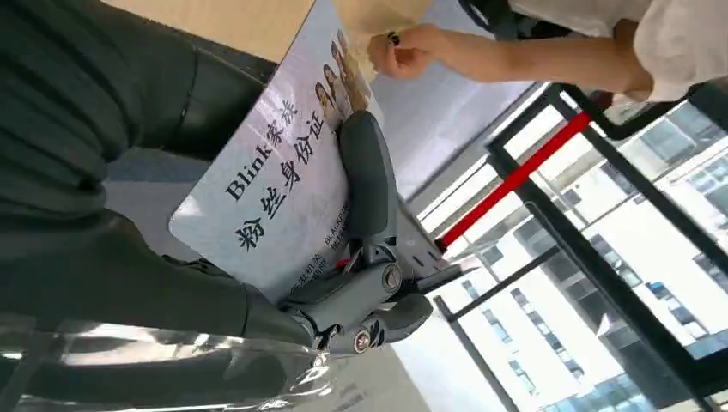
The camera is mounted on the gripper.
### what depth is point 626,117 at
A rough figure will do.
Along the camera's viewing axis, point 626,117 is 38 in out.

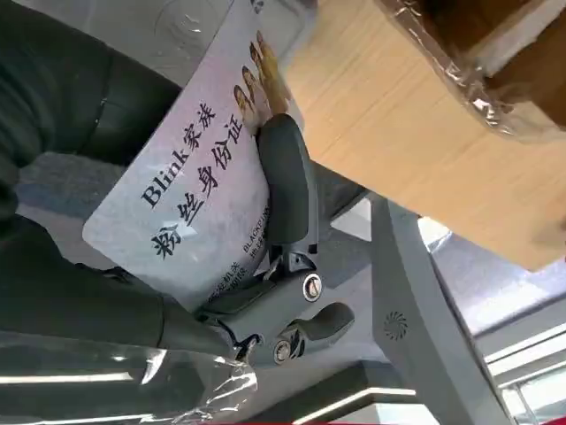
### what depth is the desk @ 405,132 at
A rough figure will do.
Along the camera's viewing axis, the desk @ 405,132 is 11 in out.

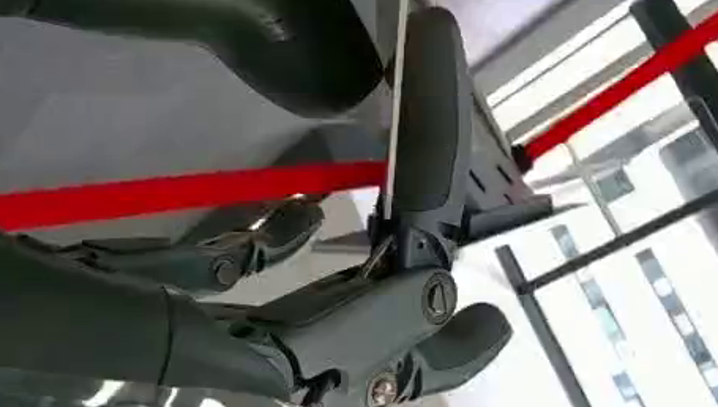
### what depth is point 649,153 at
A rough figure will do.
Along the camera's viewing axis, point 649,153 is 140 in out.

